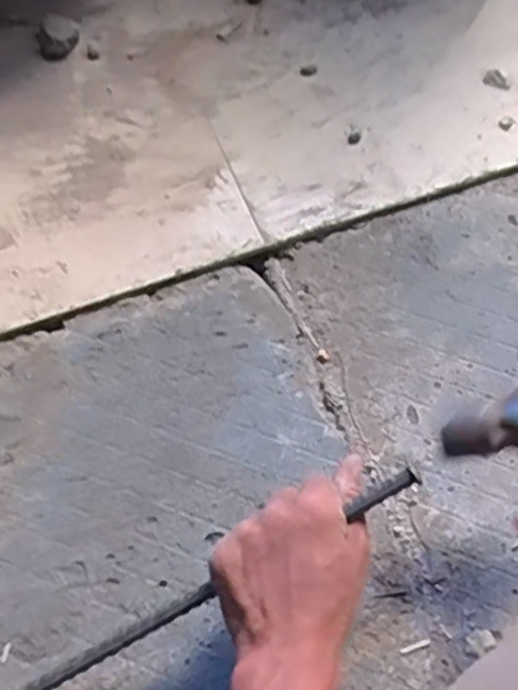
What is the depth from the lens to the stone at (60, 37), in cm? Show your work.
Edges: (56, 14), (56, 60)
True span across the line of sight ≈ 4.6 cm
Apparent span = 60 - 14 = 46 px
Focal length ≈ 750 px
Depth = focal length * true span / apparent span = 750 * 4.6 / 46 = 75.0 cm
